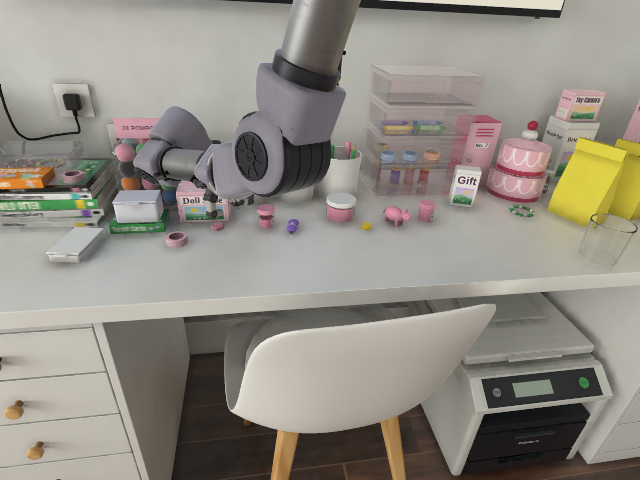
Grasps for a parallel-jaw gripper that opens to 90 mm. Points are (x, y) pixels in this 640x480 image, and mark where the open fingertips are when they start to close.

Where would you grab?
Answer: [[254, 220], [278, 220]]

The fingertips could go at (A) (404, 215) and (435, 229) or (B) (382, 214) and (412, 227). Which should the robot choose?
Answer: B

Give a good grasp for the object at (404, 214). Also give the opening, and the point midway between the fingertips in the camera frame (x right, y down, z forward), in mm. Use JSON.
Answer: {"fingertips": [[383, 214], [411, 226]], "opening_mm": 80, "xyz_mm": [180, -46, 934]}

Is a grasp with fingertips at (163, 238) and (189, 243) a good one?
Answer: Yes

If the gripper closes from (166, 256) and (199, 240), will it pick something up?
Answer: No

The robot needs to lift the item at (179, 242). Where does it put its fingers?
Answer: [[160, 243], [193, 239]]

